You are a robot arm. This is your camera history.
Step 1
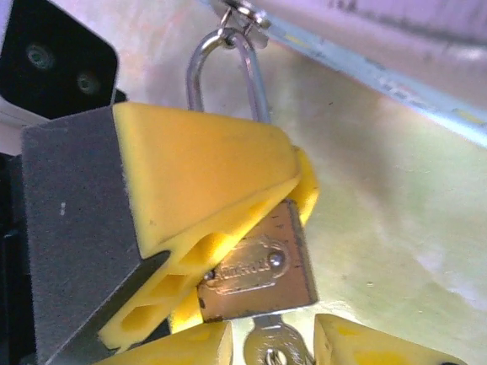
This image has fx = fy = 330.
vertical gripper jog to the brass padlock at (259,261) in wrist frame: 2.8 cm up
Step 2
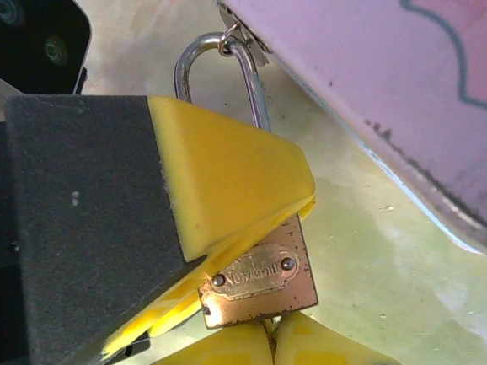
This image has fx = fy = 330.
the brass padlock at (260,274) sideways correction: 0.3 cm to the left
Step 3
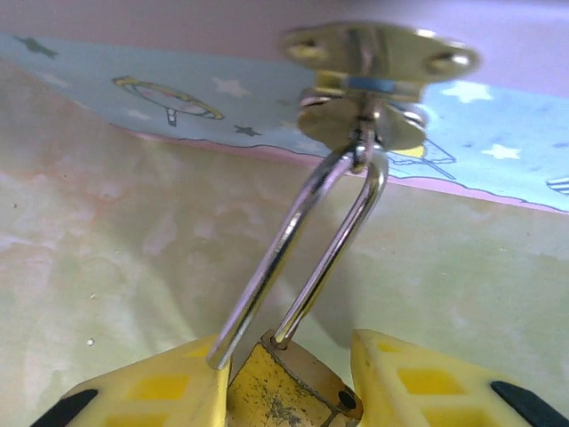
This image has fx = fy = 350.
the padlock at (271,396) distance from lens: 8.2 cm
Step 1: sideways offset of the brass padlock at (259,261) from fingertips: 0.3 cm to the left
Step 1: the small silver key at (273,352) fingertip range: 1.0 cm
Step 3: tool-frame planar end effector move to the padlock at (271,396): 0.5 cm to the left, 0.1 cm down
